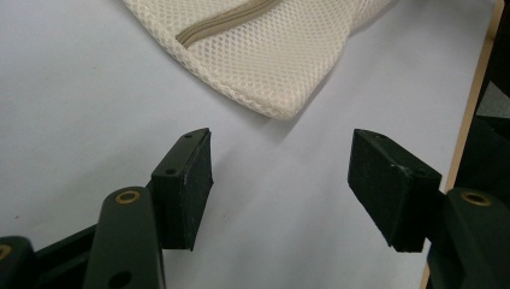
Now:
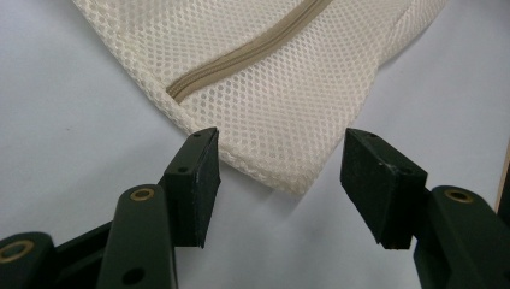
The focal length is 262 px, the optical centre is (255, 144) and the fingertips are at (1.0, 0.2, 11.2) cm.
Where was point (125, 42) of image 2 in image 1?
out of view
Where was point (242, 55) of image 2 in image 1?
[237, 13]
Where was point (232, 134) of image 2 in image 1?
[232, 73]
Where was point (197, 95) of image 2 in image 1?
[202, 43]
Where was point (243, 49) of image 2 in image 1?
[238, 10]
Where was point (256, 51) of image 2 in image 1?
[249, 11]
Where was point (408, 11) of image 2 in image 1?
out of view
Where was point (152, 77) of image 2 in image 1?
[163, 27]
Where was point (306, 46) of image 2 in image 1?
[291, 10]
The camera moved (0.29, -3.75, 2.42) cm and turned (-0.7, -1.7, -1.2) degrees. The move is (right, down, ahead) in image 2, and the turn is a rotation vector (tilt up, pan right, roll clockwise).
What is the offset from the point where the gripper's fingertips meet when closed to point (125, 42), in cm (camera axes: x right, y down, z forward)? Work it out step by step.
Same point in image 1: out of view, so can't triangulate
Depth by eye ≈ 12.6 cm
Right of the camera = (x − centre x) × depth ÷ focal length = (125 − 255) × 12.6 ÷ 262 = -6.3 cm
Down from the camera = (y − centre y) × depth ÷ focal length = (42 − 144) × 12.6 ÷ 262 = -4.9 cm
From the fingertips = (right, down, depth) − fingertips = (-6.3, -4.9, 12.6) − (1.0, 0.2, 11.2) = (-7.3, -5.1, 1.4) cm
Between the fingers? no
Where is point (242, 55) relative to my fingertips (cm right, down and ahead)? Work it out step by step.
Same point in image 1: (237, 13)
Lens distortion: small
With the camera's turn undone = (237, 13) rotated by (0.7, 1.7, 1.2) degrees = (248, 9)
Disparity in y = 9 − 55 = -46 px
Pixels from centre = 9 − 144 = -135 px
Depth = (focal length × move down − pixels from centre × move ahead) ÷ disparity = (262 × (-3.75) − (-135) × 2.42) ÷ (-46) = (-982.5 − (-326.7)) ÷ (-46) = -655.8 ÷ (-46) = 14.3 cm
Right of the camera = (x − centre x) × depth ÷ focal length = (242 − 255) × 14.3 ÷ 262 = -0.7 cm
Down from the camera = (y − centre y) × depth ÷ focal length = (55 − 144) × 14.3 ÷ 262 = -4.9 cm
From the fingertips = (right, down, depth) − fingertips = (-0.7, -4.9, 14.3) − (1.0, 0.2, 11.2) = (-1.7, -5.1, 3.1) cm
Between the fingers? no
